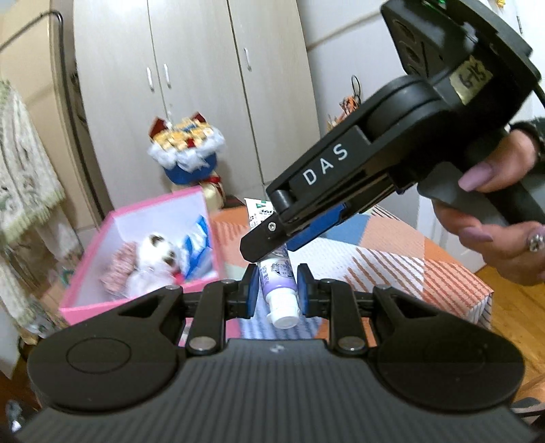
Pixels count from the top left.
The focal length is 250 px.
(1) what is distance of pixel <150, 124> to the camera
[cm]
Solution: 92.1 centimeters
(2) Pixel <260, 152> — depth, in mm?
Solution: 1157 millimeters
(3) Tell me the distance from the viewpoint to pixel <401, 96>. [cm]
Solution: 7.4 centimeters
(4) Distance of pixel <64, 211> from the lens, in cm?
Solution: 95.3 centimeters
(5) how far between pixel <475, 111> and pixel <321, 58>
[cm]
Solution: 118.7 centimeters
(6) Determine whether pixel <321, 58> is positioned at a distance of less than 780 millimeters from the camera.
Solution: no
